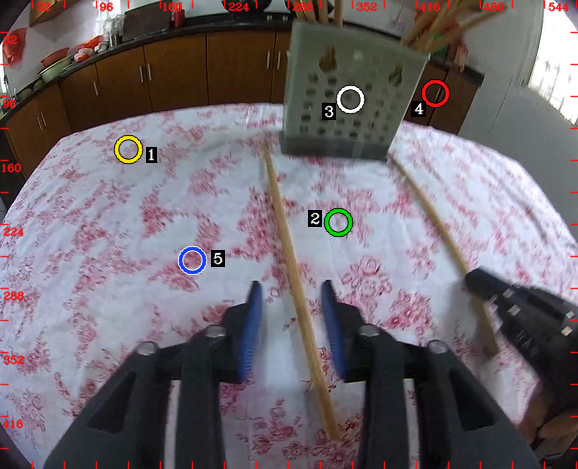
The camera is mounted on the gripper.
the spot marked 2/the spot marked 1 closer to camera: The spot marked 2.
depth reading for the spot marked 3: 7.3 inches.
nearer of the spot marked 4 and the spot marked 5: The spot marked 5.
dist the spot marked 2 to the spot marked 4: 65.6 inches.
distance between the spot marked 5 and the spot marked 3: 7.6 inches.
